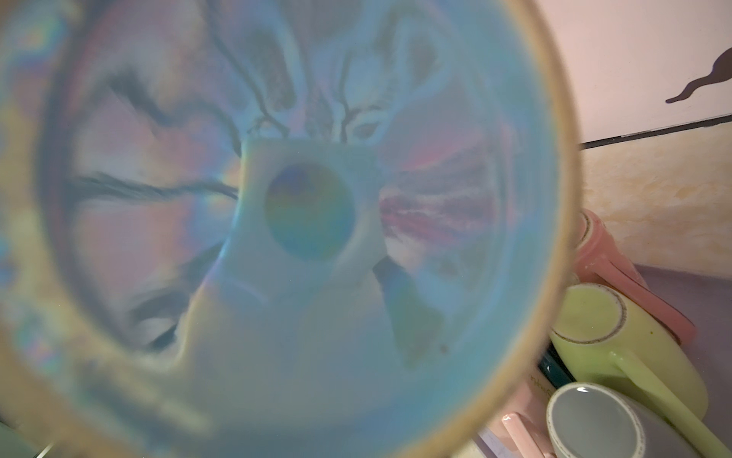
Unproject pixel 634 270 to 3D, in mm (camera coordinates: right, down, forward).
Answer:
(268, 45, 246)

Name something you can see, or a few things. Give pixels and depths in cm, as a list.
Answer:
- pink ceramic mug (605,257): 24.4 cm
- grey ceramic mug (601,425): 17.3 cm

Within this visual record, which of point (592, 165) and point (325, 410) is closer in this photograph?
point (325, 410)

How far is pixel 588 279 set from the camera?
24.8cm

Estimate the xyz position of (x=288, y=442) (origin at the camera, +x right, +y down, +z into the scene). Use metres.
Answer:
(-0.035, 0.105, 0.130)

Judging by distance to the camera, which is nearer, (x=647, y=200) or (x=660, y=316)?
(x=660, y=316)

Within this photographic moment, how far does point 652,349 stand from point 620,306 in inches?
1.21

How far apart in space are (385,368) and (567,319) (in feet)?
0.75

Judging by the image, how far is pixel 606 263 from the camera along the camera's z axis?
0.24 m

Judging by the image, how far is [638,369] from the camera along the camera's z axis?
192 mm

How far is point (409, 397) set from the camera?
8.4 centimetres

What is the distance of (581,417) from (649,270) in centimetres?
22.1

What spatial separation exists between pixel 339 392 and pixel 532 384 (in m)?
0.24

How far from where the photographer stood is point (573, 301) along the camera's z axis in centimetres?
23.5

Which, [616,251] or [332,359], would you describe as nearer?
[332,359]

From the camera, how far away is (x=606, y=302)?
0.21m

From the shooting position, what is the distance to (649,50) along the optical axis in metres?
0.38

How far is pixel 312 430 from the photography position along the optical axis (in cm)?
6.3
